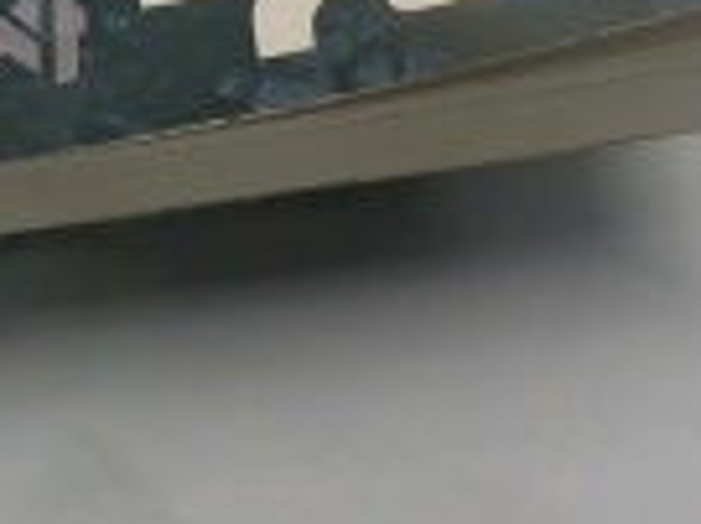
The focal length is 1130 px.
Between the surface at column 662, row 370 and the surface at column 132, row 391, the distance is 50 millimeters.
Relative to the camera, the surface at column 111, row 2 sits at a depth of 96 millimeters.
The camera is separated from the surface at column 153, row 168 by 90 millimeters.
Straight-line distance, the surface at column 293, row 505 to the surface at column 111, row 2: 45 millimeters.
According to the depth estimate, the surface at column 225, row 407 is 104 millimeters from the camera.
